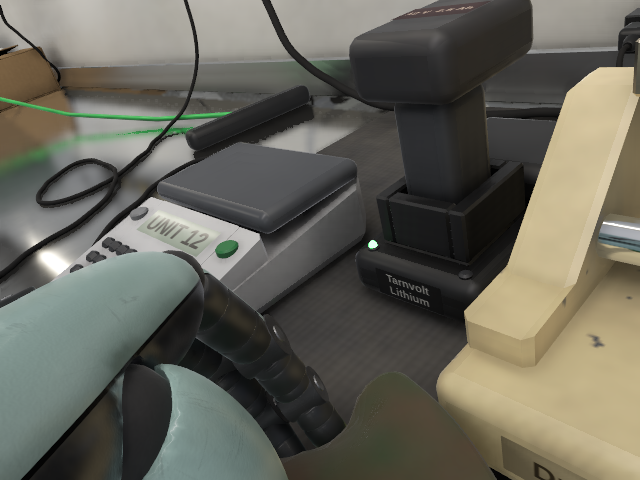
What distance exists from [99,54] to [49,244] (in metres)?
0.813

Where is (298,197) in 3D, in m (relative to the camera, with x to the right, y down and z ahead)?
(-0.012, -0.024, 0.298)

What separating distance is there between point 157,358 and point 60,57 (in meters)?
1.436

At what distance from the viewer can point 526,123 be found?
315 mm

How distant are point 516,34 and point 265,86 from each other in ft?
1.879

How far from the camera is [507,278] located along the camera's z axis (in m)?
0.192

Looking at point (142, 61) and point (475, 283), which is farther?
point (142, 61)

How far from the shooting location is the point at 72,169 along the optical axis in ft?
2.170

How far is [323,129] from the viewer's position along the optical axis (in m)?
0.566

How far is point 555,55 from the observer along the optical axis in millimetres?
452

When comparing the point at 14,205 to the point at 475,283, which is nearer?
the point at 475,283

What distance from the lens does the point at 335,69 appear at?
25.37 inches

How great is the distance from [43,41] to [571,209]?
1476mm

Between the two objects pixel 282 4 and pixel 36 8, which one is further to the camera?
pixel 36 8

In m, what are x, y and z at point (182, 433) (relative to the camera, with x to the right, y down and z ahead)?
(-0.022, 0.030, 0.083)

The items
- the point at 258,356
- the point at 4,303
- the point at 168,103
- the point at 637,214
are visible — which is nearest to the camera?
the point at 4,303

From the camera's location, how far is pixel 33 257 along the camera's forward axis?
0.451m

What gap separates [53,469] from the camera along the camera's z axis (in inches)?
2.45

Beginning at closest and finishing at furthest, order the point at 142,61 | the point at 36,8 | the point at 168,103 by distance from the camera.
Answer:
the point at 168,103
the point at 142,61
the point at 36,8

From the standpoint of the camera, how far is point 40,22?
50.41 inches

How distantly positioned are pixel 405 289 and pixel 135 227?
0.612ft

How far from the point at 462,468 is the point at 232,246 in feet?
0.547

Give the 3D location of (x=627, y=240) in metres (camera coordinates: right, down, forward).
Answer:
(0.102, 0.000, 0.175)
